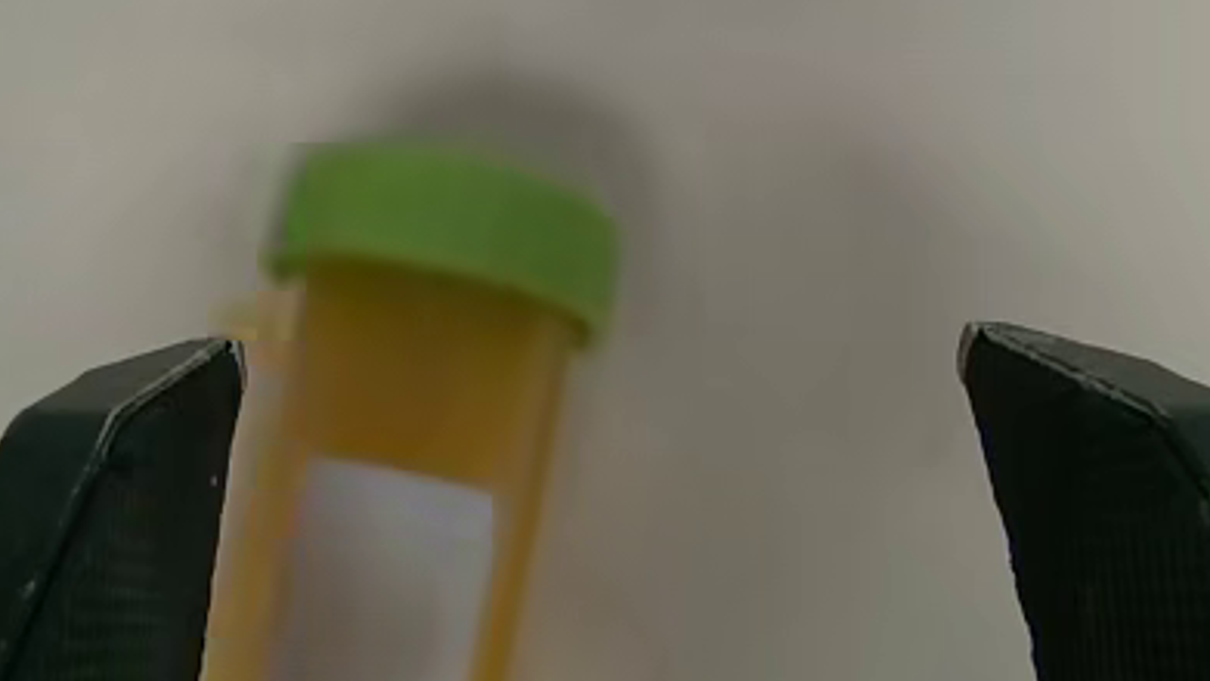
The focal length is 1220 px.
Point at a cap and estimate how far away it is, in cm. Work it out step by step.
Location: (440, 230)
Edge pixels: (285, 196), (616, 262)
Apparent size = sqrt((616 - 285)^2 + (262 - 196)^2) = 338 px
True size ≈ 3.5 cm
Distance = focal length * true size / apparent size = 1220 * 3.5 / 338 = 12.6 cm
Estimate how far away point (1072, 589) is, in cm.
8.2
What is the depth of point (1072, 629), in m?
0.08
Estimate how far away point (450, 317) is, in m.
0.12
